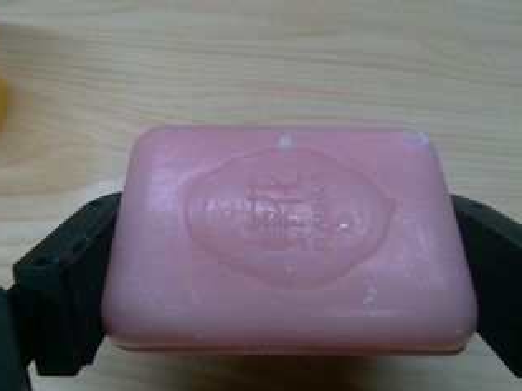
1. How broad is the pink soap bar at (288, 253) in centimeters?
4.9 cm
2. I want to know how far the pink soap bar at (288, 253) is from the camera. In centimeters, please.
7.2 cm
3. How long is the pink soap bar at (288, 253), as best you can tell in centimeters?
7.3 cm
